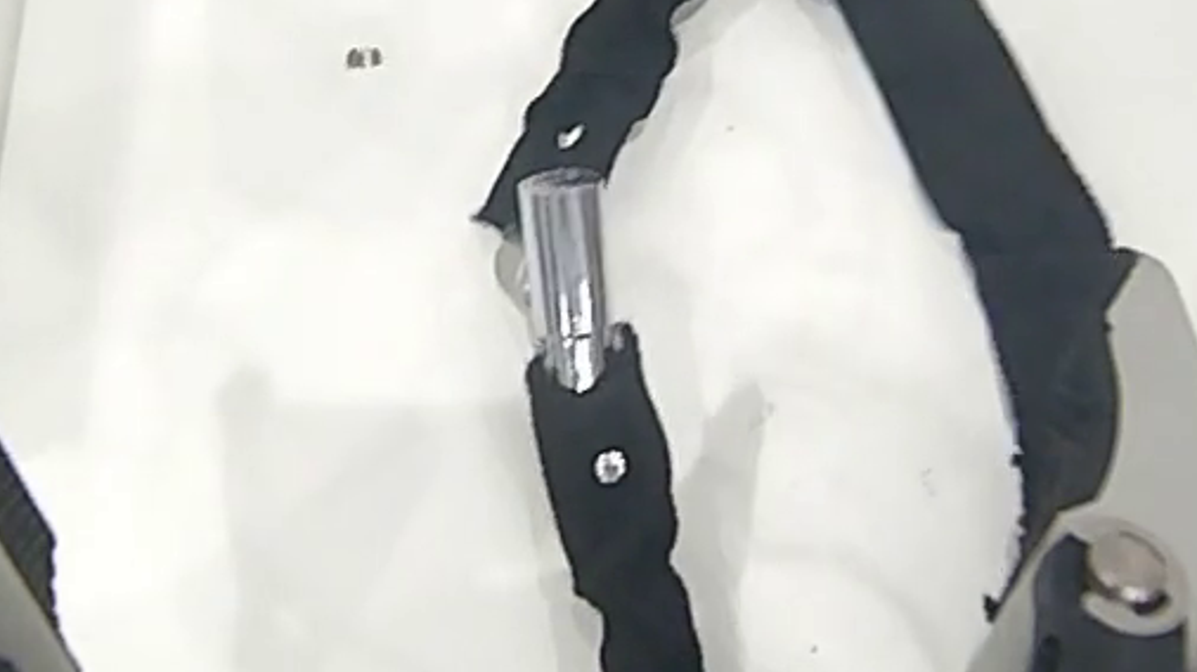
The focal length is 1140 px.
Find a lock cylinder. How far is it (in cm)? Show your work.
Position in the image: (571, 268)
Edge pixels: (557, 169), (572, 391)
Span in the image = √((572 - 557)² + (391 - 169)²) = 223 px
True span ≈ 5.0 cm
Depth = focal length · true span / span in the image = 1140 · 5.0 / 223 = 25.6 cm
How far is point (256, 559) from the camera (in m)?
0.271
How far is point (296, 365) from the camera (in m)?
0.281
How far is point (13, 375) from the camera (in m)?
0.282
